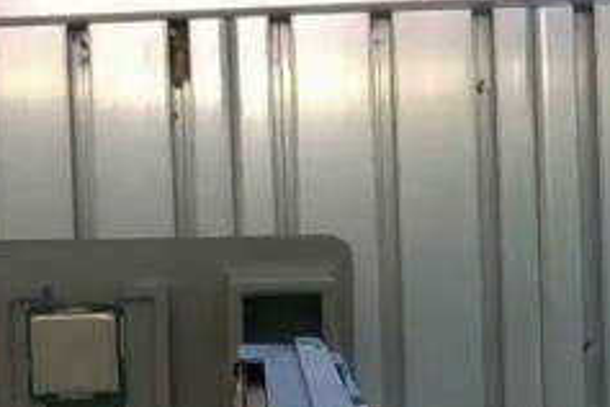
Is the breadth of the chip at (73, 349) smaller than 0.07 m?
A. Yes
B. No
A

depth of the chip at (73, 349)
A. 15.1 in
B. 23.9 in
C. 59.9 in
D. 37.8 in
A

